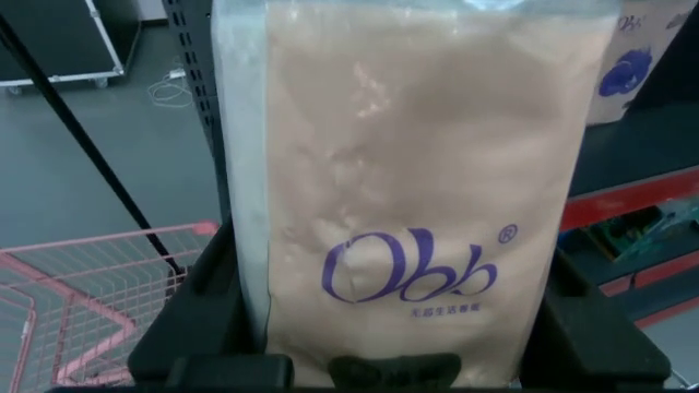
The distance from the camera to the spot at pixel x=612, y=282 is 88.5 centimetres.
